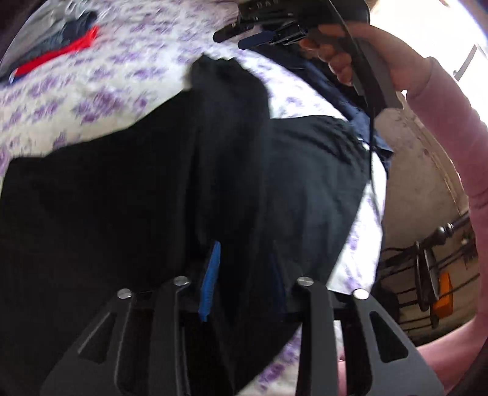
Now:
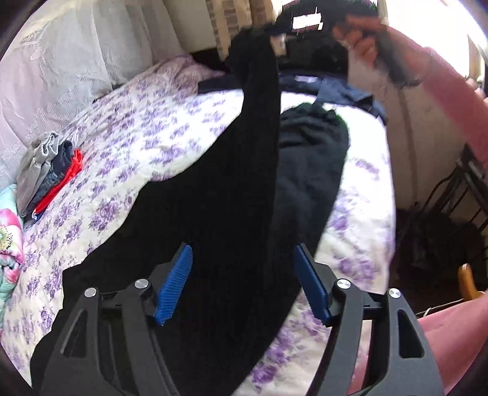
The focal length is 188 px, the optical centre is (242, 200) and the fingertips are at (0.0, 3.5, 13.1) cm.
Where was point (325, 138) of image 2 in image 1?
[353, 162]
